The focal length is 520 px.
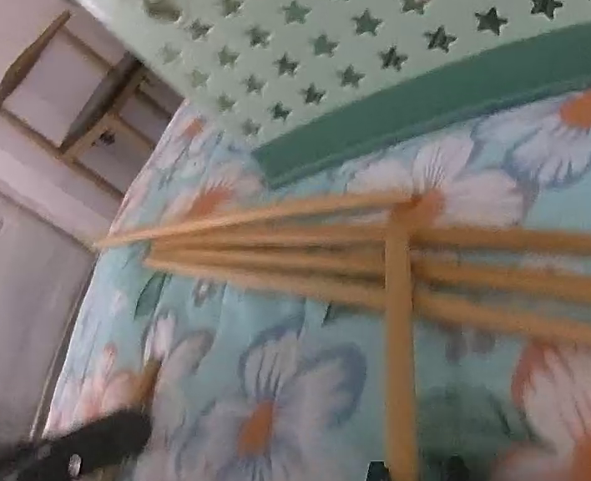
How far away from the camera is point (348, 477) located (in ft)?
0.398

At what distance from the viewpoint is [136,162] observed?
1.708 metres

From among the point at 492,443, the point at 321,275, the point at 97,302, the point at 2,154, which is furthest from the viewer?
the point at 2,154

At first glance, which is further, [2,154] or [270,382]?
[2,154]

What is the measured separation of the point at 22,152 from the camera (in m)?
1.443

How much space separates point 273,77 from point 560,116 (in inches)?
4.22

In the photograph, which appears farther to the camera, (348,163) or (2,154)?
(2,154)

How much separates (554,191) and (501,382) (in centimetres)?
5.4

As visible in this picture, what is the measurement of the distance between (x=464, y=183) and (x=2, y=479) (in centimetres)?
18.4

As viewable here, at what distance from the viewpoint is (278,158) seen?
0.746 feet

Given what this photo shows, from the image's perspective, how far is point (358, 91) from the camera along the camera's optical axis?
0.186 metres

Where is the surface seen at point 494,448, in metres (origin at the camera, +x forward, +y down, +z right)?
(0.101, 0.046, 0.043)

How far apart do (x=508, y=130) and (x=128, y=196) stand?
275 mm

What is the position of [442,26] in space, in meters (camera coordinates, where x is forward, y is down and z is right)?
(0.153, -0.072, 0.043)

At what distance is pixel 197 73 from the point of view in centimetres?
20.5

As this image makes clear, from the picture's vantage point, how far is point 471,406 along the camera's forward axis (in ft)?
0.363

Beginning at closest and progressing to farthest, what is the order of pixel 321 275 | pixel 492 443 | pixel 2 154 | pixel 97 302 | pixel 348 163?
pixel 492 443
pixel 321 275
pixel 348 163
pixel 97 302
pixel 2 154

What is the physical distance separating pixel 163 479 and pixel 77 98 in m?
1.660

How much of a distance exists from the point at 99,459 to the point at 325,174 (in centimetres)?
14.4

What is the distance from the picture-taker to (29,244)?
5.552ft

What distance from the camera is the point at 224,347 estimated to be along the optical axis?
0.614ft

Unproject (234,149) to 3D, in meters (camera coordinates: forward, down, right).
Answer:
(0.285, -0.052, -0.035)
